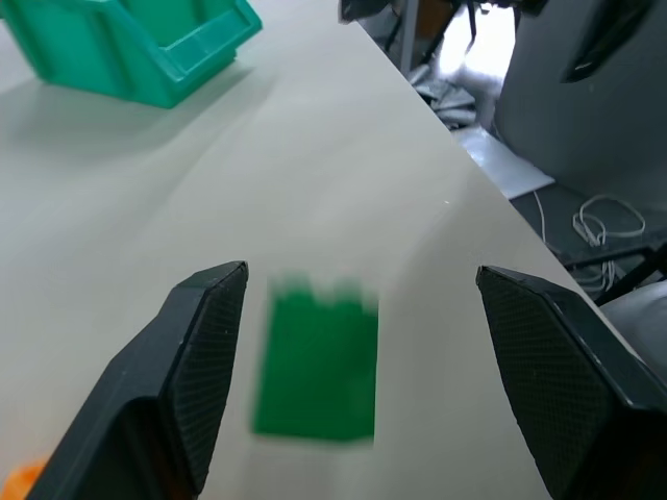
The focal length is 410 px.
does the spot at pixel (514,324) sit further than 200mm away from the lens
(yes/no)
No.
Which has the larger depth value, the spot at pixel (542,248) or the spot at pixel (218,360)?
The spot at pixel (542,248).
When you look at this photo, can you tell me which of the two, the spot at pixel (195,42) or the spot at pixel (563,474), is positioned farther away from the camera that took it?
The spot at pixel (195,42).
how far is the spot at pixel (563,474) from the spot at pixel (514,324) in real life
Approx. 28mm.
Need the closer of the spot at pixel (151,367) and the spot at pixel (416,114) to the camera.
The spot at pixel (151,367).
